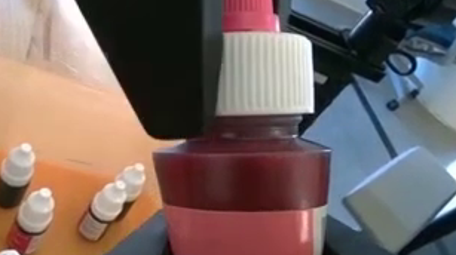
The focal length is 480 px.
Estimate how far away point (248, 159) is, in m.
0.079
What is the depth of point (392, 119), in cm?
275.5
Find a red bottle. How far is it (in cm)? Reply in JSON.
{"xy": [244, 177], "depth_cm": 7.9}
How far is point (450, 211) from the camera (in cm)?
92.2
